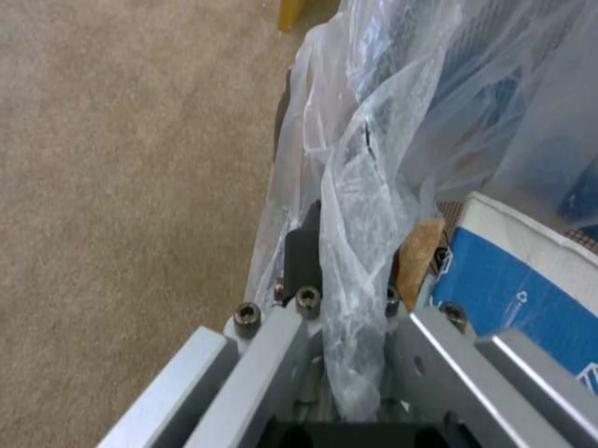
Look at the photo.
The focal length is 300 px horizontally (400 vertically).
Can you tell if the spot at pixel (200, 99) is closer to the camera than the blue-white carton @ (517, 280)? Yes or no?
No
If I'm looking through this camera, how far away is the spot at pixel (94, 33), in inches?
About 22.6 in.
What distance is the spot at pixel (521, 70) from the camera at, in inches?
It's 5.9 in away.
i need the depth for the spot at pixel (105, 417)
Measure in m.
It's roughly 0.322 m from the lens.
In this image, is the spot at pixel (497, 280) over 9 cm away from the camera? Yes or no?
Yes
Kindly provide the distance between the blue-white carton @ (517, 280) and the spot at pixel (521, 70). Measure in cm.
Looks like 10.5 cm.
